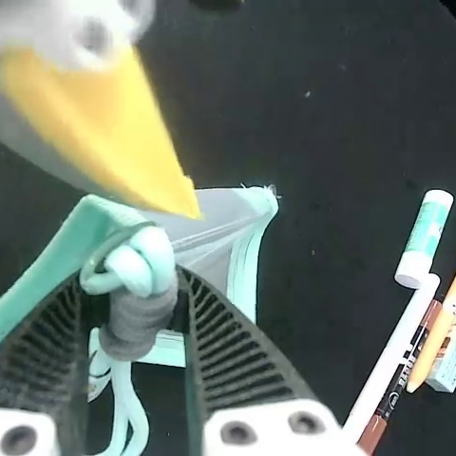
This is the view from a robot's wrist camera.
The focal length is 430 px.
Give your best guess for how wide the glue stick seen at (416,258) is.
2.1 centimeters
